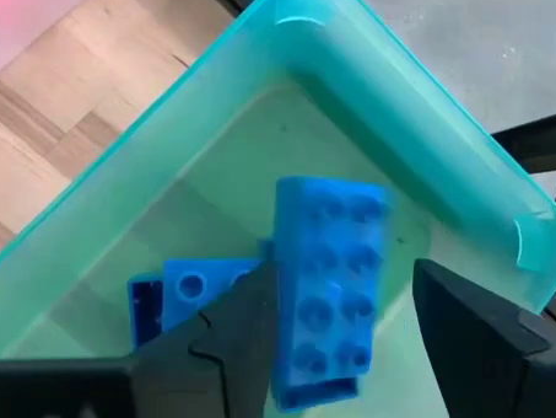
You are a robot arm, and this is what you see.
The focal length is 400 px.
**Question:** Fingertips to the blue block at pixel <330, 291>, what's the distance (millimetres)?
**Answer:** 12

